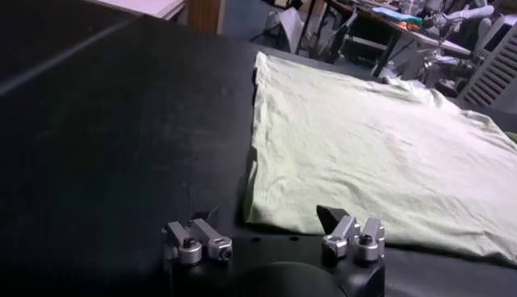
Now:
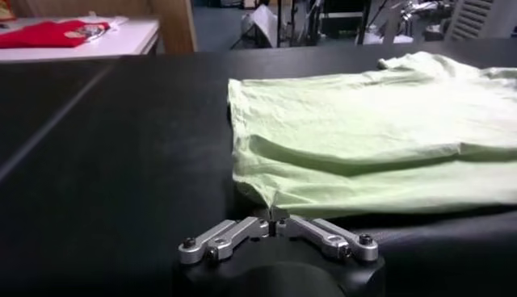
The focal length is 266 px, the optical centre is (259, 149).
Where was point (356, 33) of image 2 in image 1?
[374, 64]
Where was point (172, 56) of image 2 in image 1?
[197, 32]
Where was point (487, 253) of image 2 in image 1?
out of view
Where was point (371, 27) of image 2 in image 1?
[390, 62]
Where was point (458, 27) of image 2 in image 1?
[473, 90]
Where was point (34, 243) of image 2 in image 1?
out of view
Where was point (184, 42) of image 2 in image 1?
[210, 20]
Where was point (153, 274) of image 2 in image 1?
[120, 283]
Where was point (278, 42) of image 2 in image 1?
[297, 49]
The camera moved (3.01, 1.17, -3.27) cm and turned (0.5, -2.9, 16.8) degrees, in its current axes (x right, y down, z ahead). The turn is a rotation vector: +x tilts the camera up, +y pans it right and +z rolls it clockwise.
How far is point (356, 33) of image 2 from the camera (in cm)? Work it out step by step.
Same point in image 1: (374, 64)
Lens distortion: small
Corrected for the turn = (374, 64) rotated by (-0.5, 2.9, -16.8) degrees = (360, 33)
Shift in x = 360 - 356 = 4 px, too small to triangulate
Depth ≈ 395.8 cm
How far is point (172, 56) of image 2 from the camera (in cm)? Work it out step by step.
Same point in image 1: (197, 32)
Lens distortion: small
Corrected for the turn = (197, 32) rotated by (-0.5, 2.9, -16.8) degrees = (181, 57)
Shift in x = 181 - 172 = 9 px, too small to triangulate
Depth ≈ 64.1 cm
